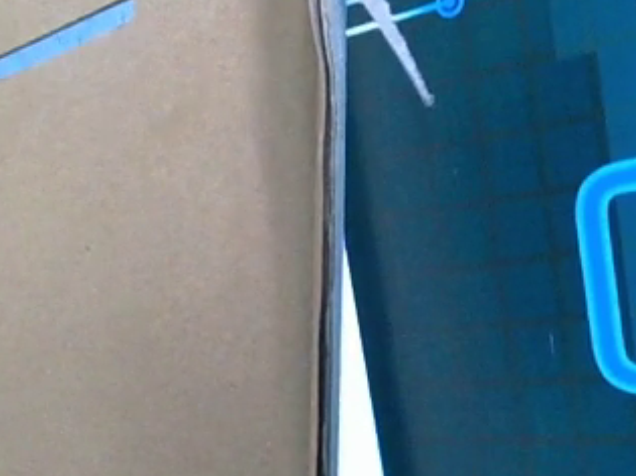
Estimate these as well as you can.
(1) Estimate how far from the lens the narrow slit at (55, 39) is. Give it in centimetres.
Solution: 18.7
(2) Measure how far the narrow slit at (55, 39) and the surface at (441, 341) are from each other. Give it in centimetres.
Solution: 36.8
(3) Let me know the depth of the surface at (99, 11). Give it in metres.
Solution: 0.180
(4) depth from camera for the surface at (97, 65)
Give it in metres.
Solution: 0.177
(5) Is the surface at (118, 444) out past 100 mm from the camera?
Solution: yes
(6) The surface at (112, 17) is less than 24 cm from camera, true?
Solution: yes
